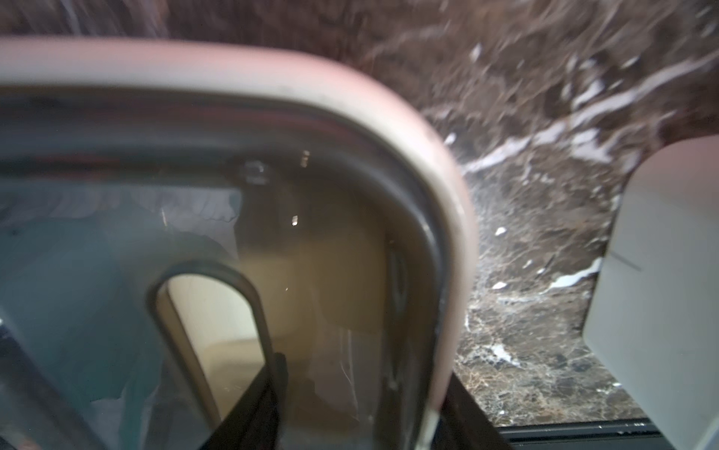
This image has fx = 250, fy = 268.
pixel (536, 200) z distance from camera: 12 cm
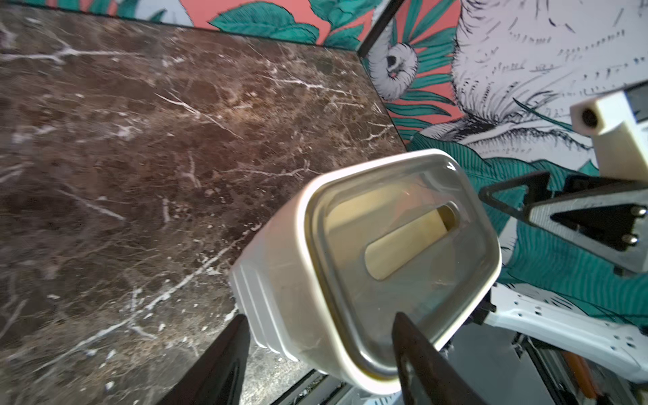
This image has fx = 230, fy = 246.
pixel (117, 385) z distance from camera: 27 cm
